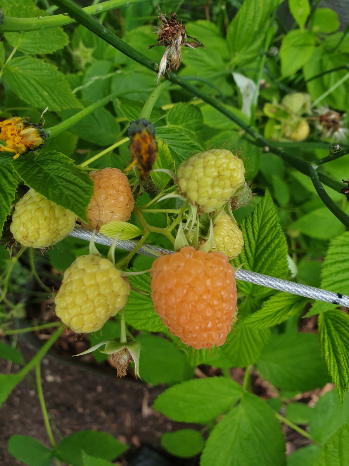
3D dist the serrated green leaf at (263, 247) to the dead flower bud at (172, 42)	7.2 centimeters
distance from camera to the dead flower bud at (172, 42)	13.7 centimeters
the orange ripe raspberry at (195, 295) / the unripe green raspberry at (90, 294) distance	2.7 centimeters
